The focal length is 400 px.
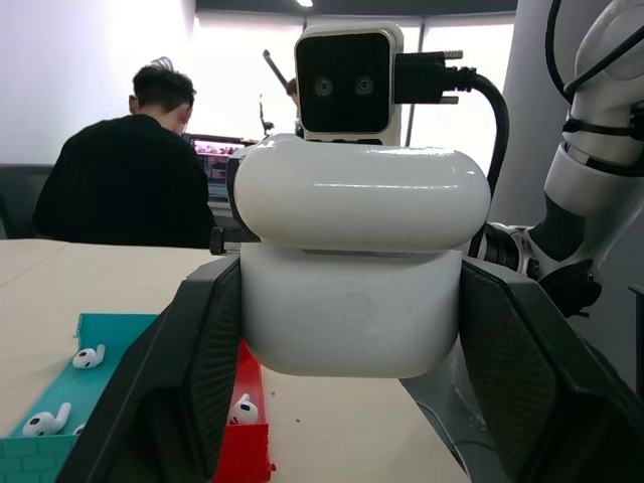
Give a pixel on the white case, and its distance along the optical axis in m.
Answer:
[352, 302], 0.084 m

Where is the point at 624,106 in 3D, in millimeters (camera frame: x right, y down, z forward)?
(196, -88, 250)

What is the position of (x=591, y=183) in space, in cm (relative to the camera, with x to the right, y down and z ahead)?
(19.3, -4.2, 27.8)

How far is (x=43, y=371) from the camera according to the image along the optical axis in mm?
305

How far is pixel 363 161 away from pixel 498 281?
3.6cm

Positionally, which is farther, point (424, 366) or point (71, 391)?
point (71, 391)

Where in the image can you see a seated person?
(126, 172)

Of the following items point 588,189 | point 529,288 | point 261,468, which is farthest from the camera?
point 588,189

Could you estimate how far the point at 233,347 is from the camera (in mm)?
83

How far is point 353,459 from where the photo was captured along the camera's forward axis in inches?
10.00

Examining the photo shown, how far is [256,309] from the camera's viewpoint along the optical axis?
8.7cm

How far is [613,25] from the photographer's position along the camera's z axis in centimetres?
24.3

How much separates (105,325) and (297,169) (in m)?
0.34

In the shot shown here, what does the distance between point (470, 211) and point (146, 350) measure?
0.06 meters

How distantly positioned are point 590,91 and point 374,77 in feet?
0.65

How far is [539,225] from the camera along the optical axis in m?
0.33

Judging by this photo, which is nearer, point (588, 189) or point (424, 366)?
point (424, 366)

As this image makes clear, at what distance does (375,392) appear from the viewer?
33.0cm

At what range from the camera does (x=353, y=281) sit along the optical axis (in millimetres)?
84
